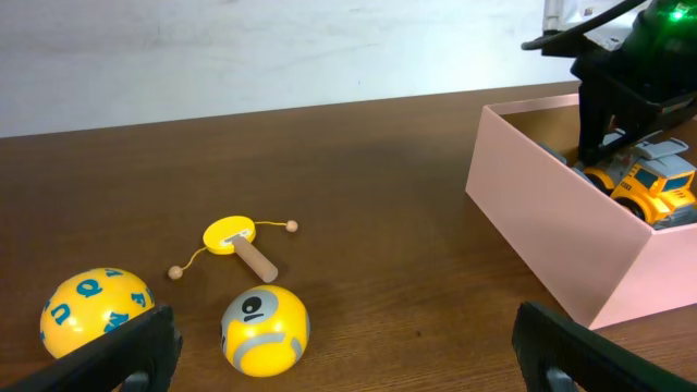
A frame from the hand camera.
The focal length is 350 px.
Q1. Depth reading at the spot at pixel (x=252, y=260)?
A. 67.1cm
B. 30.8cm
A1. B.

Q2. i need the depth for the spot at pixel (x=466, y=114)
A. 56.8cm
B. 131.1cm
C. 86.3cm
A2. A.

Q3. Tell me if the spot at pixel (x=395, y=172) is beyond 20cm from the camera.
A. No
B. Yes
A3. B.

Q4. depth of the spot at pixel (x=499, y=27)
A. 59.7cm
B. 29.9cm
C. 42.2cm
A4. A.

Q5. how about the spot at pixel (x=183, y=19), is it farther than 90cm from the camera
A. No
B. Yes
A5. A.

